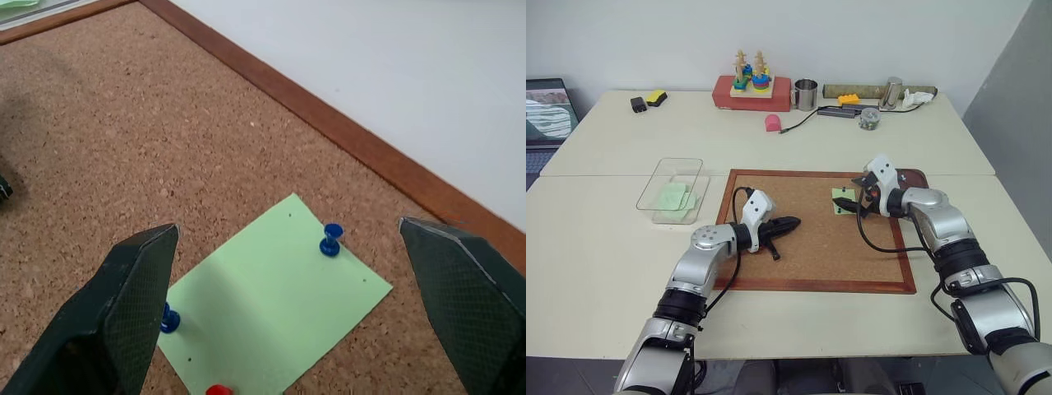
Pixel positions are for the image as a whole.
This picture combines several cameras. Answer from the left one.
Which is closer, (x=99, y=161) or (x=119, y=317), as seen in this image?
(x=119, y=317)

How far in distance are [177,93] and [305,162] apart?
89 millimetres

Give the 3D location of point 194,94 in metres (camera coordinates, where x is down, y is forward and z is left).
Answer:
(-0.059, 0.185, 0.037)

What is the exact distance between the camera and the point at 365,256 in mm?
121

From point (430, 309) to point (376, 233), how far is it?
0.04 metres

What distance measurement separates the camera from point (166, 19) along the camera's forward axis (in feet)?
0.79

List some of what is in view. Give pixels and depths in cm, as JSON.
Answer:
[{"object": "green note", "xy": [275, 301], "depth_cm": 11.2}]

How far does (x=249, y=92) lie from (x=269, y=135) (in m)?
0.04

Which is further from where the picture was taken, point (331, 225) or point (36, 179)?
point (36, 179)

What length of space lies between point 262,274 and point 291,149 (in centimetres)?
6.5

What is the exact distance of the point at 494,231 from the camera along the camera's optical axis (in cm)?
12.3

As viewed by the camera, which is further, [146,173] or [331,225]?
[146,173]

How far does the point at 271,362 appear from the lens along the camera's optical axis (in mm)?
100

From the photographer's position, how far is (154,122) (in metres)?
0.17

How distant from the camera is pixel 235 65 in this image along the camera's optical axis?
0.20 m

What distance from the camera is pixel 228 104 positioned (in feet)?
0.59

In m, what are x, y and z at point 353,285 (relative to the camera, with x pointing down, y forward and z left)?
(0.031, 0.114, -0.033)

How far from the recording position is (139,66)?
0.20m
